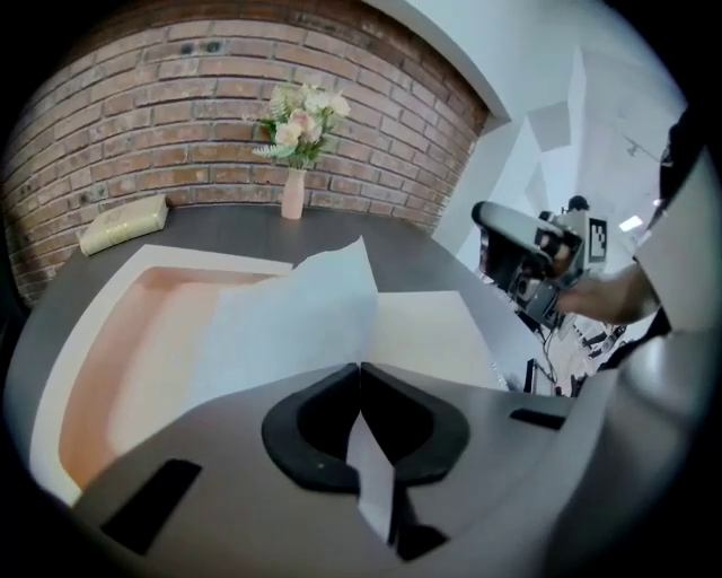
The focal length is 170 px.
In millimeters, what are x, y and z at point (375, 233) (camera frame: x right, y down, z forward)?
(44, -168, 525)

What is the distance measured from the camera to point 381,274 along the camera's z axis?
0.36 m

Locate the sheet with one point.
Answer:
(299, 322)

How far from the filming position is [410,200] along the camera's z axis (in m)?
0.71

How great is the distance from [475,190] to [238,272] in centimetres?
99.3

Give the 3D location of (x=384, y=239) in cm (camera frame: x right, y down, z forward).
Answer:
(7.0, -14.1, 50.5)

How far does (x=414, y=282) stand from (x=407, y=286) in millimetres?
29

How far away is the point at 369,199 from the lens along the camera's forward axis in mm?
626

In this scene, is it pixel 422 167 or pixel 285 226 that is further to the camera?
pixel 422 167

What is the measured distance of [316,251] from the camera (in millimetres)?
355

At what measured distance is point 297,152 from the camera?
0.30 meters

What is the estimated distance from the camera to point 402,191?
660 mm

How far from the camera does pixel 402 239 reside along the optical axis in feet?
1.80

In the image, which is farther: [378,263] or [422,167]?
[422,167]

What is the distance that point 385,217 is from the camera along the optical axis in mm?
690

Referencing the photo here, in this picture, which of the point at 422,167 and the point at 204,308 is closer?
the point at 204,308

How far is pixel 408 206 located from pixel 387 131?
13.29 inches

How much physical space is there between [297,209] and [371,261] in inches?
10.16
